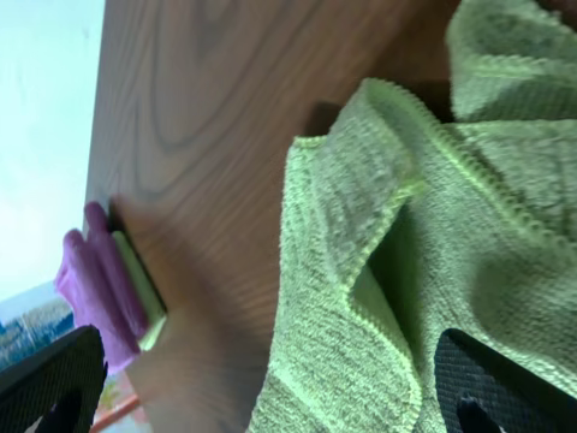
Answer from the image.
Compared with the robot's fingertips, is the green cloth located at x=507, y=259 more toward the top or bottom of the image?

top

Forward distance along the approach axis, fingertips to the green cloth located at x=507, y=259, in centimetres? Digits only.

1.2

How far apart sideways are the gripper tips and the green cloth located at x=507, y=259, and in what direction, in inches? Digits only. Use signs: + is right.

2.4

